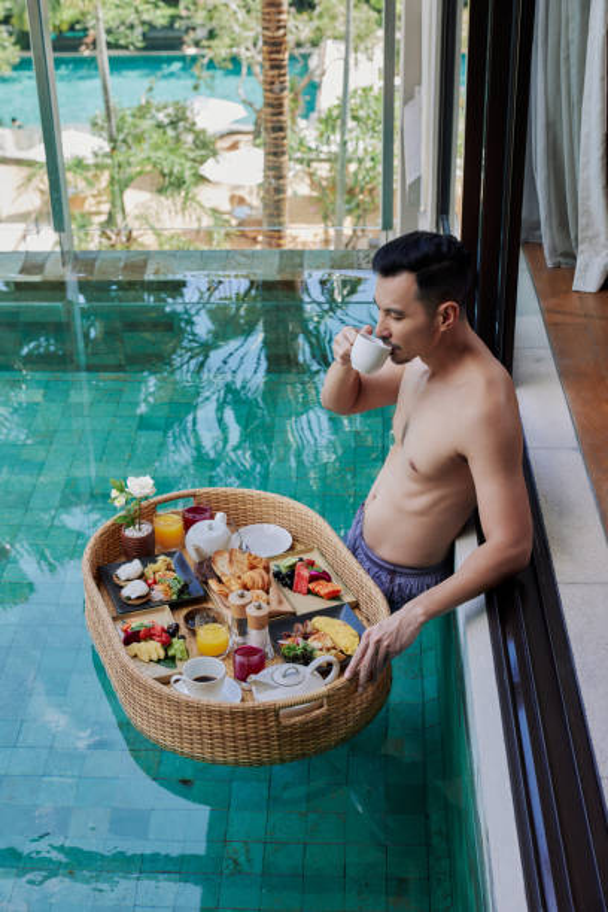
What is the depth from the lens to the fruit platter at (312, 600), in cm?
293.2
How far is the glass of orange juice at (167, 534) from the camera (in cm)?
320.7
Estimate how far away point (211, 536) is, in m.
3.084
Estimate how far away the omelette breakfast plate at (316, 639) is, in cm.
269.9
